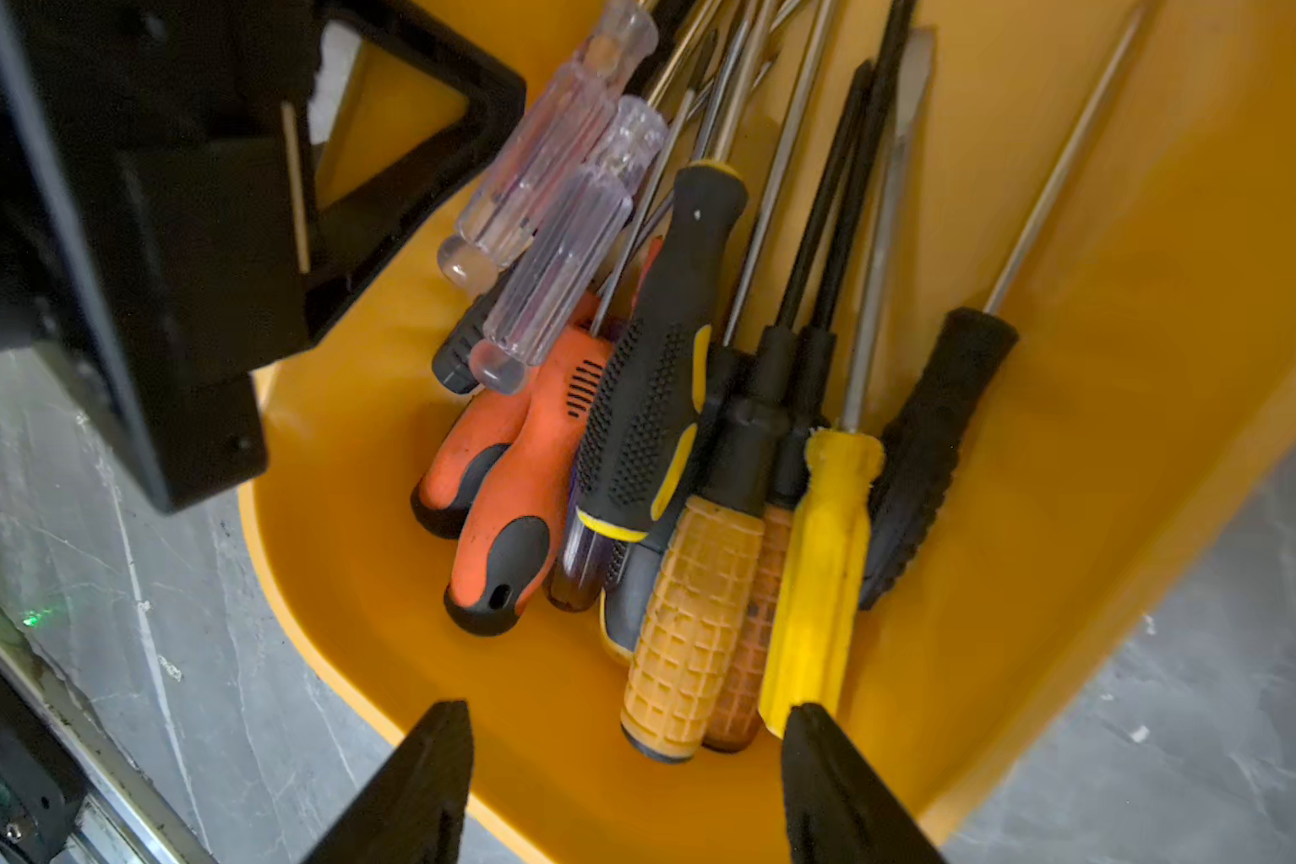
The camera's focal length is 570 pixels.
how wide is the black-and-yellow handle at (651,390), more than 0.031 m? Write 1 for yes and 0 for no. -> 0
